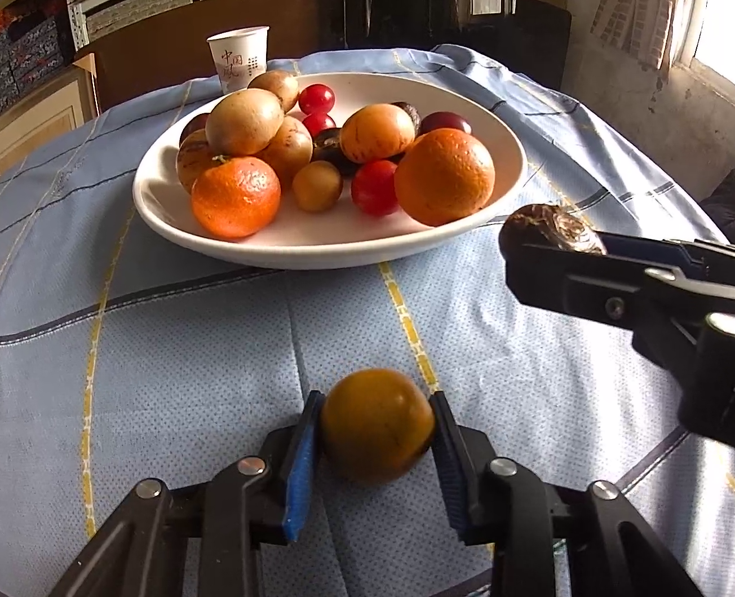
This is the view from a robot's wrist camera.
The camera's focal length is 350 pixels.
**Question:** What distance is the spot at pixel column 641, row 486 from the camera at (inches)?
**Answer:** 4.0 in.

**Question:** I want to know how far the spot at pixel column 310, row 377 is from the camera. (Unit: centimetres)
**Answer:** 13.4 cm.

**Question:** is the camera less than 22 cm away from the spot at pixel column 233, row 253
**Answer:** Yep.

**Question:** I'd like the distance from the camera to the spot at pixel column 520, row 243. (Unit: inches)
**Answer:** 4.0 in.

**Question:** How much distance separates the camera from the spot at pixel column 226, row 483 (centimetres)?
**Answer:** 6.8 cm.

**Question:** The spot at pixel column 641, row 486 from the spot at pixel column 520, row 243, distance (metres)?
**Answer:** 0.124 m.

